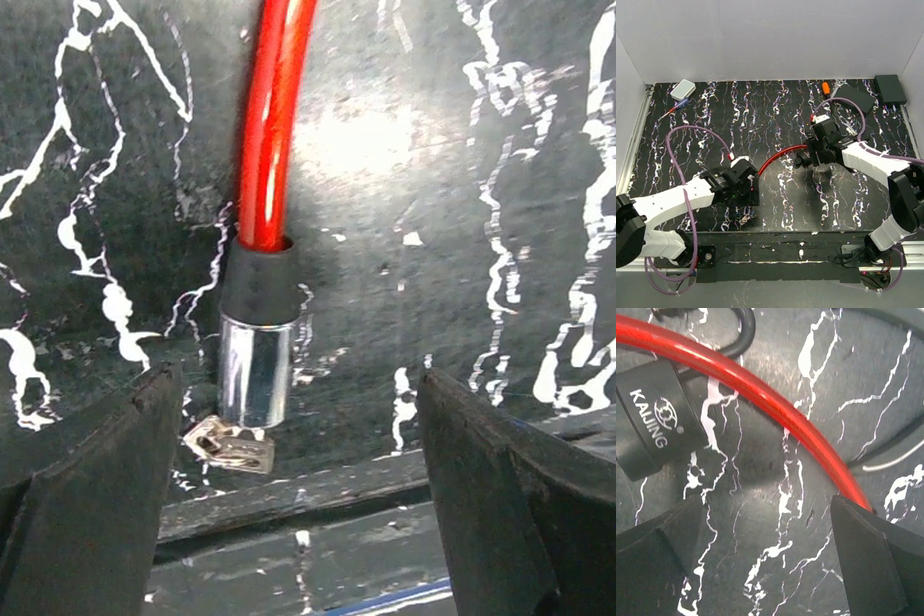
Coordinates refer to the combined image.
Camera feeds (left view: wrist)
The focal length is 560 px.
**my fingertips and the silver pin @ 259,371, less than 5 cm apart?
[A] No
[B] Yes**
[B]

